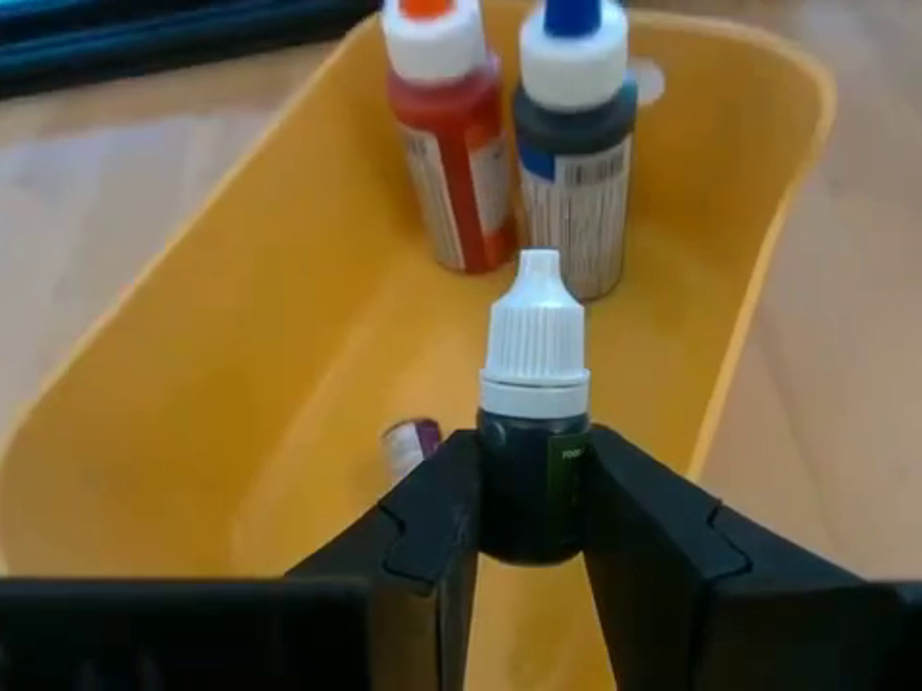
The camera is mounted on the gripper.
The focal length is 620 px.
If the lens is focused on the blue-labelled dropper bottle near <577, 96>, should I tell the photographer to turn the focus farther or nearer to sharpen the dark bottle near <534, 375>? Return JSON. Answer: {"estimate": "nearer"}
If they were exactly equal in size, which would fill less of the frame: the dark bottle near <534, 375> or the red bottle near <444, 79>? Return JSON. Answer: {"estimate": "the red bottle"}
